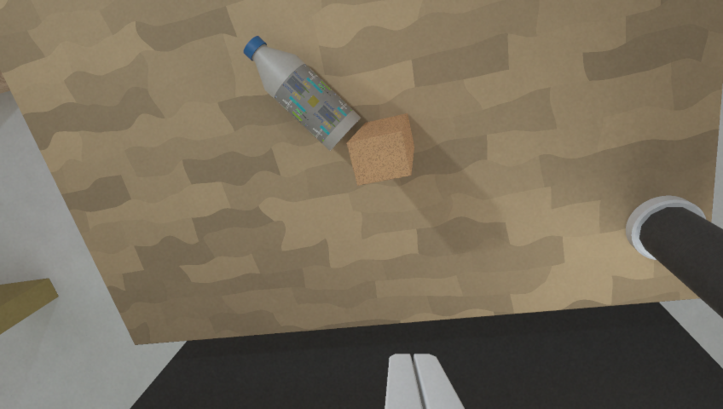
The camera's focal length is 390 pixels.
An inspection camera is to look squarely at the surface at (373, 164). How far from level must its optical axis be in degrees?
90 deg

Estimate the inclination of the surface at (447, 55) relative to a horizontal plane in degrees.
0 deg

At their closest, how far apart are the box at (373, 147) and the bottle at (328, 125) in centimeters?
0.9 centimeters

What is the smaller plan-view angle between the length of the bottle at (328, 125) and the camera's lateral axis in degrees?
43 deg

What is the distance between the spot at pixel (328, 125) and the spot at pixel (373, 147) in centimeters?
10.7 centimeters

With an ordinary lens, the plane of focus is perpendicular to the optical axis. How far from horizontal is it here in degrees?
22 deg

